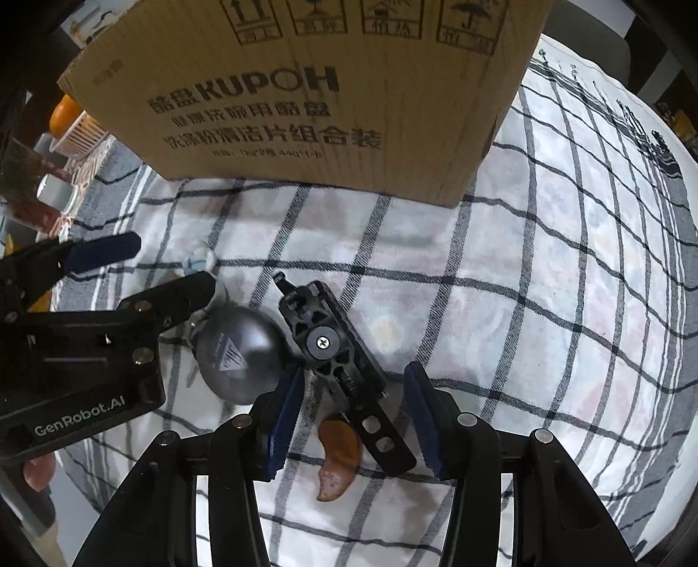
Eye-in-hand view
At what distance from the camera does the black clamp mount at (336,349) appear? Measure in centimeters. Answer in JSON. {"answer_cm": 12.0}
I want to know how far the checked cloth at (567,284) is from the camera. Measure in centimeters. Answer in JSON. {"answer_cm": 13.7}
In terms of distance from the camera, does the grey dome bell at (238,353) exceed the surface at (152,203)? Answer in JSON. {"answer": false}
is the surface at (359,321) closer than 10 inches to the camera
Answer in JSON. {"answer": true}
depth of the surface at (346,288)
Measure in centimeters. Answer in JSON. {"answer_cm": 15.1}
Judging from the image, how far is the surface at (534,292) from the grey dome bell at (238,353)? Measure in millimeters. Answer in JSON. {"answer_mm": 173}
